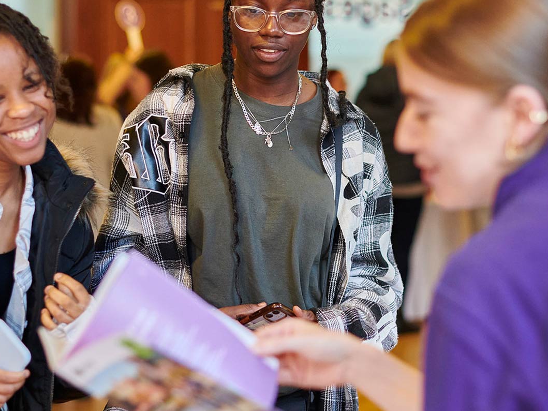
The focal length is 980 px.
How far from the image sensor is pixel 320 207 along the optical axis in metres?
2.12

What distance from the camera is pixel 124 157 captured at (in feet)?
6.96

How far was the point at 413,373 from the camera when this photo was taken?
4.66 feet

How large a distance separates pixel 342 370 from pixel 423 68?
1.61 feet

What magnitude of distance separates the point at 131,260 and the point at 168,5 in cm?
624

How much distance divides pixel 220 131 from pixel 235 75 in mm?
173

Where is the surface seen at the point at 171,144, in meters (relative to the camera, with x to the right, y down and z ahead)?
(-0.22, -0.13, 2.12)

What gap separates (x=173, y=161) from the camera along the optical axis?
2.12m

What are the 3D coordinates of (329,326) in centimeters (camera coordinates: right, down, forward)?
(11, 25, 204)

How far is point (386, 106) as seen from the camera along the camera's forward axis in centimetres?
561

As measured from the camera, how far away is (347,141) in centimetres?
220

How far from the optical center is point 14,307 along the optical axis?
73.5 inches

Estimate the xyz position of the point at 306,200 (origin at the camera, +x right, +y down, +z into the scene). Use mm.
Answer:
(69, -12, 2107)

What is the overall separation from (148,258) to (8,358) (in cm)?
47

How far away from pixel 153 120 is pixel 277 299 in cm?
47

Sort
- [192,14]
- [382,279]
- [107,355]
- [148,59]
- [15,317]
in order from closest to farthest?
[107,355] < [15,317] < [382,279] < [148,59] < [192,14]

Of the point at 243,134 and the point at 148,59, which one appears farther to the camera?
the point at 148,59

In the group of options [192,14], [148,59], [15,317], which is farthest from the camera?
[192,14]

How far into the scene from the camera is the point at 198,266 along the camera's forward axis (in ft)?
6.91

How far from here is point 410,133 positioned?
4.07 ft

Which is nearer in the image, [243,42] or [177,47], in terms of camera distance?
[243,42]

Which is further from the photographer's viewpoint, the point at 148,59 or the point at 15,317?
the point at 148,59

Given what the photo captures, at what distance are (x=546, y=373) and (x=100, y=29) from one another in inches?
240
